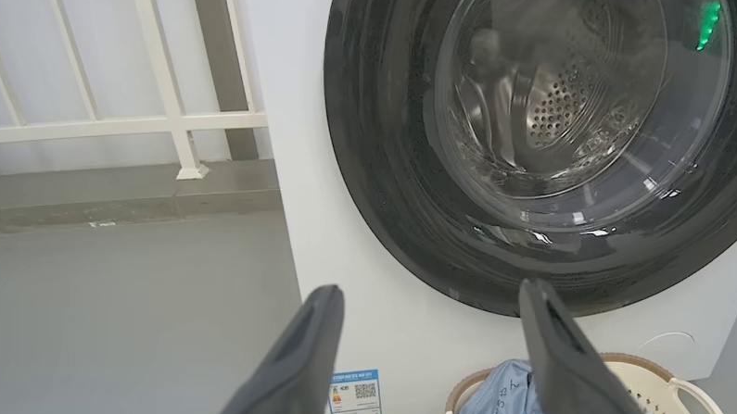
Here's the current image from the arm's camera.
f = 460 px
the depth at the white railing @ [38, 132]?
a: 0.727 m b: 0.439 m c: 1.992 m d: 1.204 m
d: 1.204 m
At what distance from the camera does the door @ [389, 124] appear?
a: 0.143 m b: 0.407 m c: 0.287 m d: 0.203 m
b: 0.407 m
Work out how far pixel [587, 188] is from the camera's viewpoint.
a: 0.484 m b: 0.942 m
a: 0.484 m
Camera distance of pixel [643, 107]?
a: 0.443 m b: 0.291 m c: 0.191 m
a: 0.443 m
